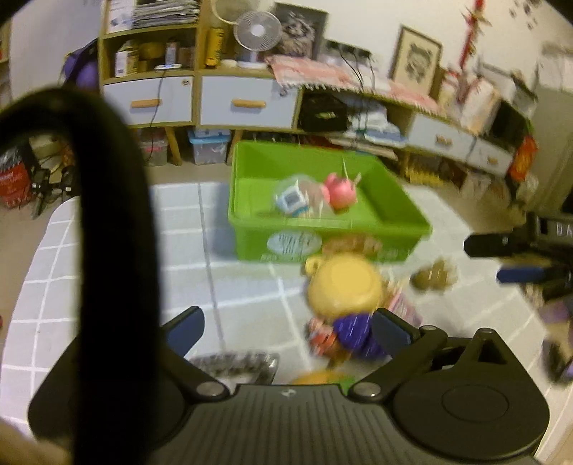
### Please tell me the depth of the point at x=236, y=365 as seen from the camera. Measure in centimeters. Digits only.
19.6

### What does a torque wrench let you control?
How tightly a fastener is turned

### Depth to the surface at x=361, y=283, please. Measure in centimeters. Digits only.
26.0

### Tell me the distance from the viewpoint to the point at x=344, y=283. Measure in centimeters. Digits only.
25.8

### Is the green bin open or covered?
Open at the top

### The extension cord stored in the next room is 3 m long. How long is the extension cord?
3 m

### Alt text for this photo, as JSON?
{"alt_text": "A robot gripper above a white tiled table with a green bin and colourful toy-like objects"}

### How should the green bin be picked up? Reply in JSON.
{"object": "green bin", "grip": "pinch the rim of one wall", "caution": "keep it level so the contents don't spill"}

